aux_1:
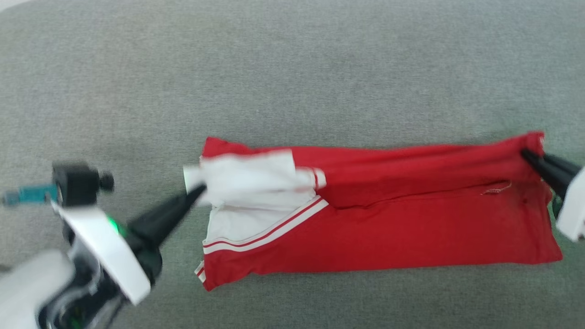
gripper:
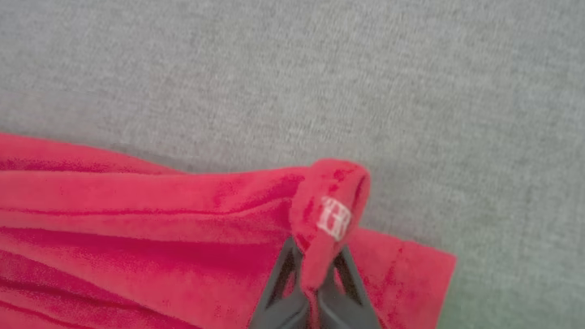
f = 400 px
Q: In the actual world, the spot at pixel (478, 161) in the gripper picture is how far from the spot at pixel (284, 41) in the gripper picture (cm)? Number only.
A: 10.0
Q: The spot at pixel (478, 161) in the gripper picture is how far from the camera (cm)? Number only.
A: 15.6
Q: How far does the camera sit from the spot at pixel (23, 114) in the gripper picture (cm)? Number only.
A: 19.3
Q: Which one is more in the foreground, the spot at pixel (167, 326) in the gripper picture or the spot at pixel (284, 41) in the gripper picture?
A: spot at pixel (167, 326) in the gripper picture
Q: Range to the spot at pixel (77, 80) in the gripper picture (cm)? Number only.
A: 19.6
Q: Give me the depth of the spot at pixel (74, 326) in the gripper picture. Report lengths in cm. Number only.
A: 15.1
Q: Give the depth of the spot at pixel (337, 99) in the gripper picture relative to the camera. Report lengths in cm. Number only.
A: 17.3
